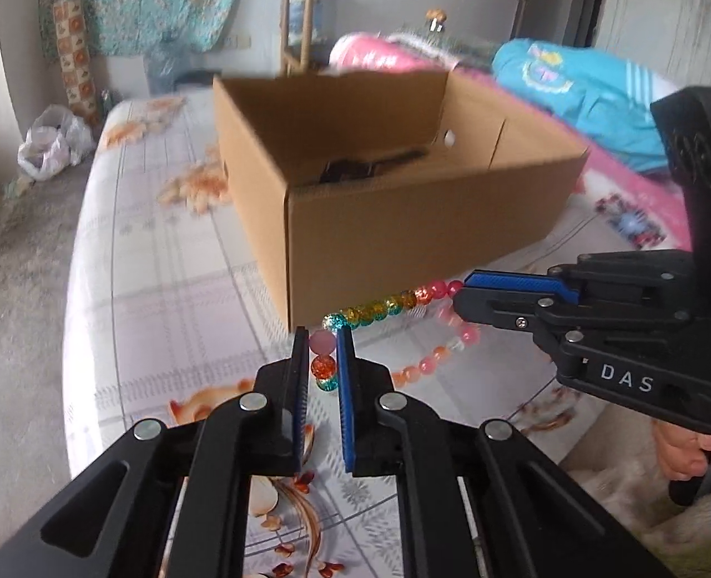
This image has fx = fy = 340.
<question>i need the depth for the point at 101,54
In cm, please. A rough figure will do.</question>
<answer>118</answer>
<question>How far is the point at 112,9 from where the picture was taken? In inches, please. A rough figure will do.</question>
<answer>40</answer>
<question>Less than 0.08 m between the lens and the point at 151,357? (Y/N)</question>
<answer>N</answer>
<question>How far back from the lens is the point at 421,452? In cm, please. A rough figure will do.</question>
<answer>7</answer>
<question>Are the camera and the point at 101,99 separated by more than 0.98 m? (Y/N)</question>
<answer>Y</answer>
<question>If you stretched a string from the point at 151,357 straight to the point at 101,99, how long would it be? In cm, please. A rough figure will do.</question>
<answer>208</answer>
